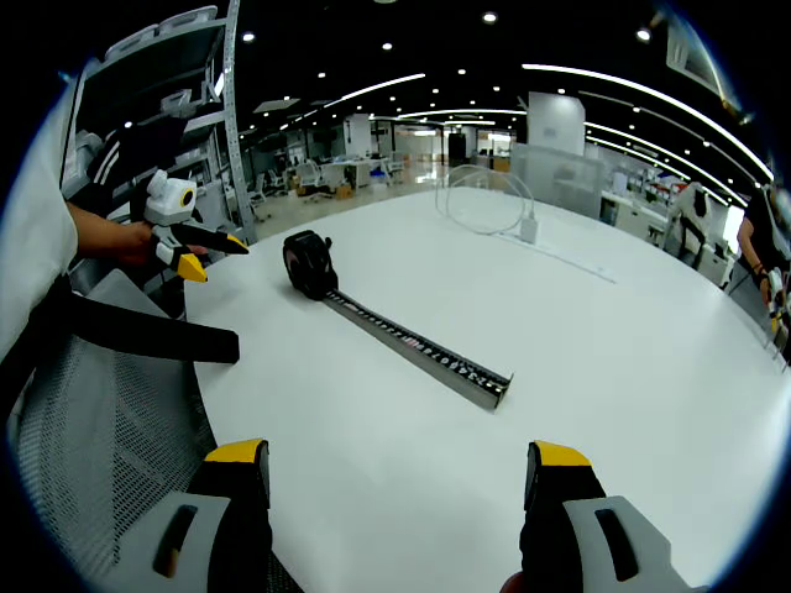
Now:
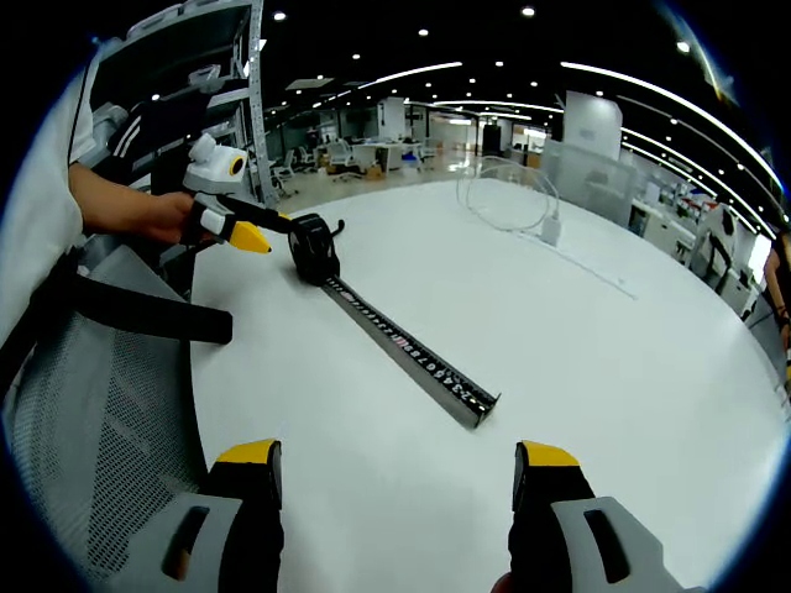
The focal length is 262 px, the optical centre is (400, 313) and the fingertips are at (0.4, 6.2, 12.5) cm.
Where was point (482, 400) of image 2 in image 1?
[497, 383]
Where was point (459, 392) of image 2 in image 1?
[475, 379]
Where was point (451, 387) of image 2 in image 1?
[467, 376]
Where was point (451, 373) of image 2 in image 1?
[464, 364]
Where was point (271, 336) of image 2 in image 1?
[281, 351]
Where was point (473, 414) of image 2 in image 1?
[492, 396]
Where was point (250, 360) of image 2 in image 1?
[259, 376]
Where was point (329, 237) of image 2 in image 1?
[326, 252]
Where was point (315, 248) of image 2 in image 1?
[315, 264]
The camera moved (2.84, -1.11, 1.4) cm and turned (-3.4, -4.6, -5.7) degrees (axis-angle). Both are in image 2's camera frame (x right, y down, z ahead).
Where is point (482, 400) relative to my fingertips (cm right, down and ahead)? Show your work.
Match in image 1: (497, 383)
Lens distortion: small
Without the rotation = (497, 383) rotated by (3.4, 4.6, 5.7) degrees = (513, 379)
Disparity in x = 513 − 482 = 31 px
Pixels from centre = 513 − 400 = 113 px
Depth = (focal length × move right − pixels from centre × move ahead) / disparity = (262 × 2.84 − 113 × 1.4) / 31 = (744.08 − 158.2) / 31 = 585.88 / 31 = 18.9 cm
Right of the camera ≈ 6.4 cm
Down from the camera ≈ 6.8 cm
Offset = (right, down, depth) − fingertips = (6.4, 6.8, 18.9) − (0.4, 6.2, 12.5) = (6.0, 0.6, 6.4) cm
Between the fingers? no
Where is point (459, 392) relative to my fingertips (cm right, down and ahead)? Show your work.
Match in image 1: (475, 379)
Lens distortion: small
Without the rotation = (475, 379) rotated by (3.4, 4.6, 5.7) degrees = (491, 372)
Disparity in x = 491 − 459 = 32 px
Pixels from centre = 491 − 400 = 91 px
Depth = (focal length × move right − pixels from centre × move ahead) / disparity = (262 × 2.84 − 91 × 1.4) / 32 = (744.08 − 127.4) / 32 = 616.68 / 32 = 19.3 cm
Right of the camera ≈ 4.6 cm
Down from the camera ≈ 6.1 cm
Offset = (right, down, depth) − fingertips = (4.6, 6.1, 19.3) − (0.4, 6.2, 12.5) = (4.2, -0.1, 6.8) cm
Between the fingers? no
